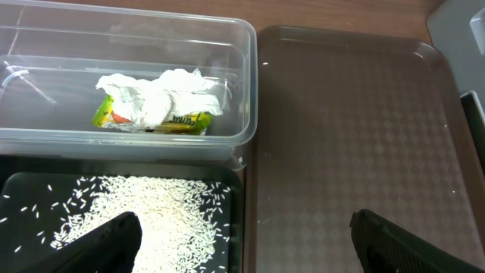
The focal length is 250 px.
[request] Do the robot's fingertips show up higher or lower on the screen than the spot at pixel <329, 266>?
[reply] higher
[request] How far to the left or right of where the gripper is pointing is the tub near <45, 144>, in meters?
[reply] left 0.180 meters
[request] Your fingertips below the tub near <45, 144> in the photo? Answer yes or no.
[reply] yes
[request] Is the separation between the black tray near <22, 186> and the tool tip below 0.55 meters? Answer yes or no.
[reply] yes
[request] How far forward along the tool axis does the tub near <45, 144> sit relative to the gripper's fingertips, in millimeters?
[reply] approximately 125 millimeters
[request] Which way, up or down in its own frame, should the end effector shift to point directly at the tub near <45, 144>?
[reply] down
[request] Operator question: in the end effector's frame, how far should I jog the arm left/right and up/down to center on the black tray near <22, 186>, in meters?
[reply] left 0.241 meters, down 0.093 meters
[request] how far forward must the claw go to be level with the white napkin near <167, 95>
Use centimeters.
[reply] approximately 18.7 centimeters
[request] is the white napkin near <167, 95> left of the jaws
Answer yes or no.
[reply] yes
